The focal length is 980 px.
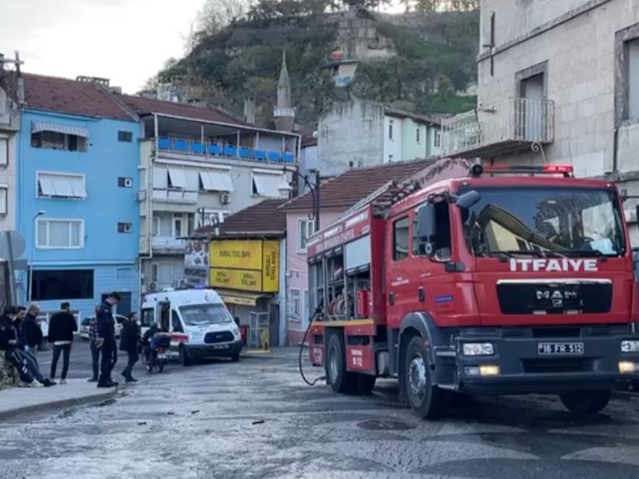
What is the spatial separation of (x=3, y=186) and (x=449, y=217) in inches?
1681

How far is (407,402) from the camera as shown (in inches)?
520

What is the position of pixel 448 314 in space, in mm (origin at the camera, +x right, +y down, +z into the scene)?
(1445, 843, 10953)

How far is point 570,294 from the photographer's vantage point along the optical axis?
10773 mm

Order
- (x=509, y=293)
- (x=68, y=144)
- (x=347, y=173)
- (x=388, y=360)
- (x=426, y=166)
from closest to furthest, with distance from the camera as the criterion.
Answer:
(x=509, y=293) < (x=388, y=360) < (x=426, y=166) < (x=347, y=173) < (x=68, y=144)

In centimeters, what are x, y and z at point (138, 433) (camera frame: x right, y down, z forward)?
(-211, 226, 1139)

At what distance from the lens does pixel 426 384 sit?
11.6 meters

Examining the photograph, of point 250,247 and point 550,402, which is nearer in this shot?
point 550,402

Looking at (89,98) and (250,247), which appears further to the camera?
(89,98)

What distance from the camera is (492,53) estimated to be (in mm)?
22359

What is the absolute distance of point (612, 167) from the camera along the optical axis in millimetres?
17797

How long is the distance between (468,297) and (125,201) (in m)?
45.9

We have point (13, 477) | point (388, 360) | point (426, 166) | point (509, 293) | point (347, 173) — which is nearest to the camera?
point (13, 477)

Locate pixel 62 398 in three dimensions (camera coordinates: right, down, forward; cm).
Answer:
(-402, 249, 1530)

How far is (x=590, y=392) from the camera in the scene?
38.3 feet

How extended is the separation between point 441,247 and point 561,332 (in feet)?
5.34

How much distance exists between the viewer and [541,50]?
2022 cm

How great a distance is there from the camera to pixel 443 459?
916 centimetres

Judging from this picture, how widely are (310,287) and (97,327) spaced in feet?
13.4

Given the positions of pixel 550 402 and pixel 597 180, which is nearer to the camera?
pixel 597 180

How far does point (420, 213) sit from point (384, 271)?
88.6 inches

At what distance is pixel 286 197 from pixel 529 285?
42444 mm

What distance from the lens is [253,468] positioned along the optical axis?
8.97 m
